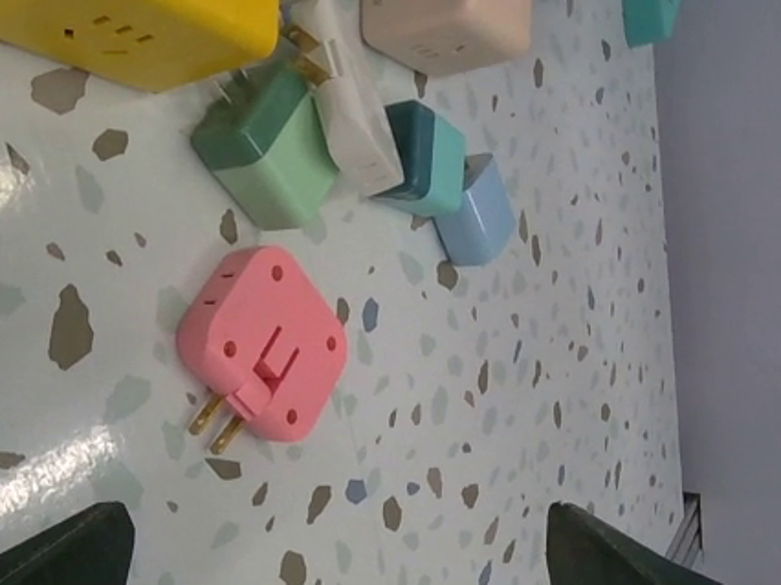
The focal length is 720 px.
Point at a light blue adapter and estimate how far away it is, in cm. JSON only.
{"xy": [475, 211], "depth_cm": 35.1}
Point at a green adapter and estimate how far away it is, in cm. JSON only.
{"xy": [264, 156], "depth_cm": 23.8}
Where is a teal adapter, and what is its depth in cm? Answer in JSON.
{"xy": [422, 156], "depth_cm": 31.2}
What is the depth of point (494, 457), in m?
0.438
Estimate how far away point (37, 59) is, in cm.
20.2
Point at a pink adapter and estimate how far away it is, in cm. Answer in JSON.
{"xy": [263, 343], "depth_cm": 25.6}
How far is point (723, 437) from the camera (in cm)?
78.8
